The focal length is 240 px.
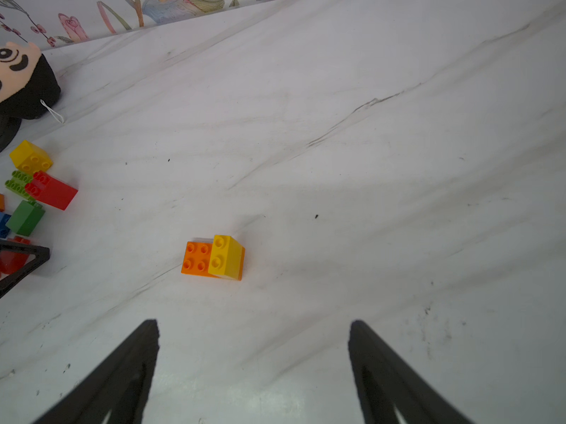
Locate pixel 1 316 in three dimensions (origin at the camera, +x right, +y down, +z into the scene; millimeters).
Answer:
(-346, 121, 252)

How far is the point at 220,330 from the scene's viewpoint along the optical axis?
0.739ft

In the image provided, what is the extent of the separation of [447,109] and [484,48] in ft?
0.303

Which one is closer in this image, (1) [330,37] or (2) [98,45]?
(1) [330,37]

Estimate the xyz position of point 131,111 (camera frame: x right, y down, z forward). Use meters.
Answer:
(-0.239, -0.149, 0.341)

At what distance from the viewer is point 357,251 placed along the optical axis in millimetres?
237

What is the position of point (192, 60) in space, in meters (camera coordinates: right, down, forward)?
(-0.148, -0.229, 0.362)

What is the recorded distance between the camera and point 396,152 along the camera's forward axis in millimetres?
267

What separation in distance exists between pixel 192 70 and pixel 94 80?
20.0 cm

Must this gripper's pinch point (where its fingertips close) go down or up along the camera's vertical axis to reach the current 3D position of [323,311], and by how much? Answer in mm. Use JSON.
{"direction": "down", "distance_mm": 36}

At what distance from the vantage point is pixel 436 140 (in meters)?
0.266

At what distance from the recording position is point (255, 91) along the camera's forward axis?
0.321 m

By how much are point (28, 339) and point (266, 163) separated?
0.334 m

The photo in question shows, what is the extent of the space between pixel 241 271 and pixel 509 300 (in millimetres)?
220

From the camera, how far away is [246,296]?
0.234m

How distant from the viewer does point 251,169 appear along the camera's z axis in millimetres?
281

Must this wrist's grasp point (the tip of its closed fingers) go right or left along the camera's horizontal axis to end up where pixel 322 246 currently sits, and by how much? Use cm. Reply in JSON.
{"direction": "right", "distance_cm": 4.9}

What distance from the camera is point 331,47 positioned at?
33.1 centimetres

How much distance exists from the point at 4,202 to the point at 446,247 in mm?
579

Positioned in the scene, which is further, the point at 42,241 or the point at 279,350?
the point at 42,241

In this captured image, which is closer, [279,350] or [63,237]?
[279,350]

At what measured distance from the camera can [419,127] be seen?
274 millimetres

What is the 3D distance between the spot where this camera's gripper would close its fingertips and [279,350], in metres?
0.137

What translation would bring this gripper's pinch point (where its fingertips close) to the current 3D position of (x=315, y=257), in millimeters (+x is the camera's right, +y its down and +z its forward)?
(42, -6, 143)

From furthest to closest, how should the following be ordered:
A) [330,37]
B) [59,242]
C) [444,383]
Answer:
[330,37] → [59,242] → [444,383]

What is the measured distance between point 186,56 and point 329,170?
305mm

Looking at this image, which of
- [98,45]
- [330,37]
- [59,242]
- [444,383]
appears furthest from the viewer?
[98,45]
